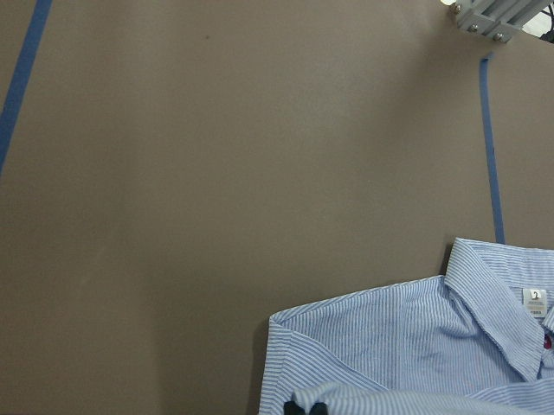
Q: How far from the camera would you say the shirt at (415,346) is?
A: 301 mm
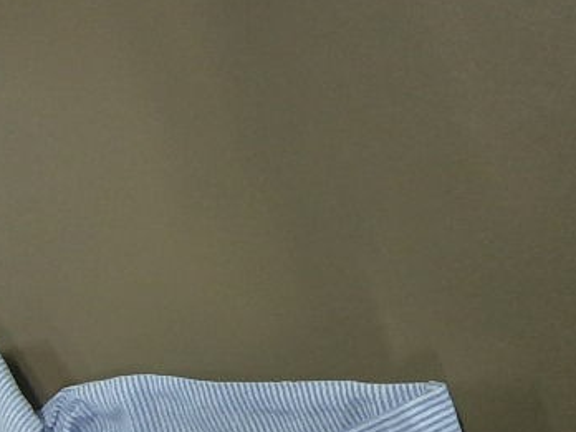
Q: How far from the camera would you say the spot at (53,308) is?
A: 338 mm
